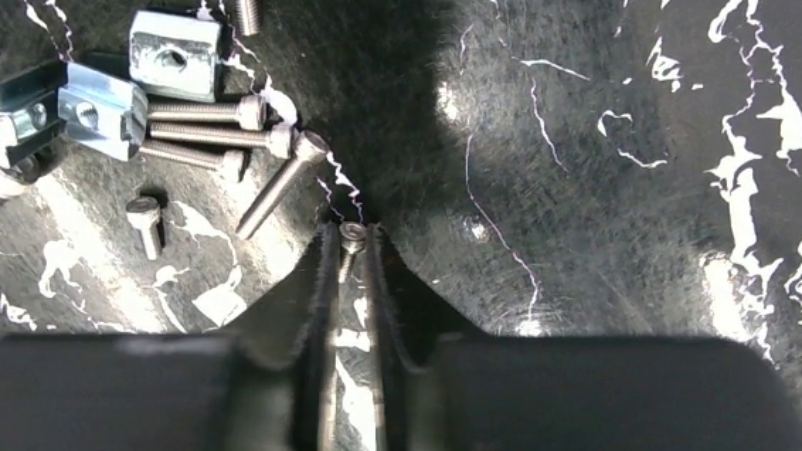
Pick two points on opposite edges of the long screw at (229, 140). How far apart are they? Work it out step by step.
Physical size ≈ 3.4 cm
Endpoints: (160, 139), (292, 141)
Apparent size = sqrt((292 - 160)^2 + (141 - 139)^2) = 132 px
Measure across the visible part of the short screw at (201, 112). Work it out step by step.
Physical size ≈ 2.9 cm
Endpoints: (148, 112), (265, 112)
Apparent size = 265 - 148 = 117 px
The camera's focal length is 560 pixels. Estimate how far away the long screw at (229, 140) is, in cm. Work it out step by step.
Distance from the camera = focal length * physical size / apparent size = 560 * 3.4 / 132 = 14.4 cm
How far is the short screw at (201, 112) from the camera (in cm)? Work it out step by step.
Distance from the camera = focal length * physical size / apparent size = 560 * 2.9 / 117 = 13.9 cm
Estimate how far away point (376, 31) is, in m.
0.131
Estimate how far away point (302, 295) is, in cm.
9.6
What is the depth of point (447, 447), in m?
0.039
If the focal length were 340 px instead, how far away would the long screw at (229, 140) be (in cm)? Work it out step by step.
Distance from the camera = focal length * physical size / apparent size = 340 * 3.4 / 132 = 8.8 cm
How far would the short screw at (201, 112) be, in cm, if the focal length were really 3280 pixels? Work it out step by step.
Distance from the camera = focal length * physical size / apparent size = 3280 * 2.9 / 117 = 81.3 cm
